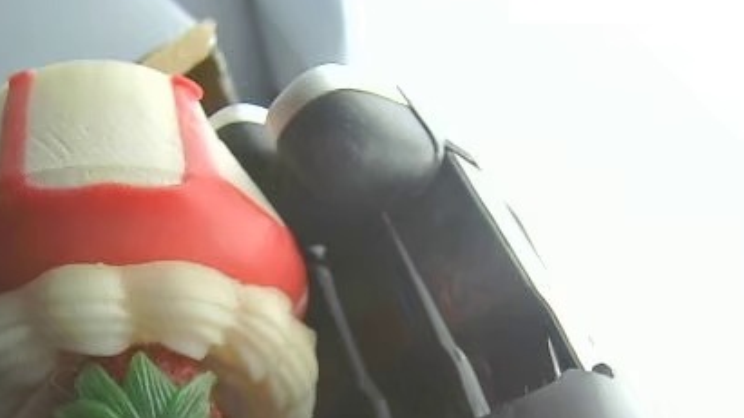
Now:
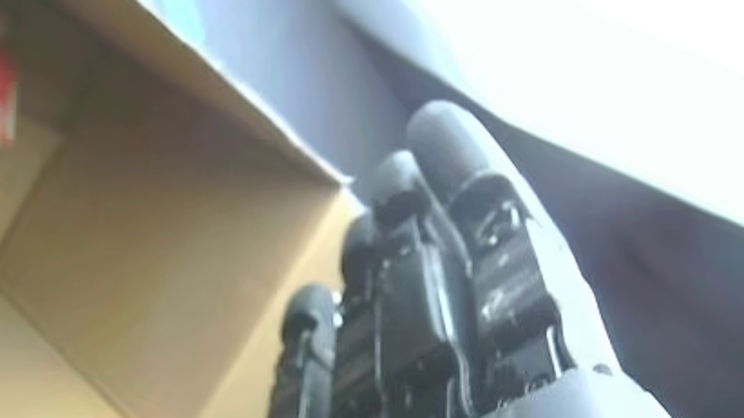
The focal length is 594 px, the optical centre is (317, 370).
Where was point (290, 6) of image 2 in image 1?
[251, 75]
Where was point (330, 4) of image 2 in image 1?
[277, 81]
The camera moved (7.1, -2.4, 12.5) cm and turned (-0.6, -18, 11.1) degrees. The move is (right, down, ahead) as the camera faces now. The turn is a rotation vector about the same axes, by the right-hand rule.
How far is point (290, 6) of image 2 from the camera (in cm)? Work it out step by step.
Same point in image 1: (251, 75)
Lens distortion: small
With the camera's turn undone = (251, 75) rotated by (0.6, 18, -11.1) degrees = (381, 67)
Shift in x = 381 − 290 = 91 px
Pixels from centre = 381 − 317 = 64 px
Depth = (focal length × move right − pixels from centre × move ahead) / shift = (594 × 7.1 − 64 × 12.5) / 91 = (4217.4 − 800) / 91 = 3417.4 / 91 = 37.6 cm
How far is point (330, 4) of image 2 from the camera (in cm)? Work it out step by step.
Same point in image 1: (277, 81)
Lens distortion: small
With the camera's turn undone = (277, 81) rotated by (0.6, 18, -11.1) degrees = (408, 64)
Shift in x = 408 − 330 = 78 px
Pixels from centre = 408 − 317 = 91 px
Depth = (focal length × move right − pixels from centre × move ahead) / shift = (594 × 7.1 − 91 × 12.5) / 78 = (4217.4 − 1137.5) / 78 = 3079.9 / 78 = 39.5 cm
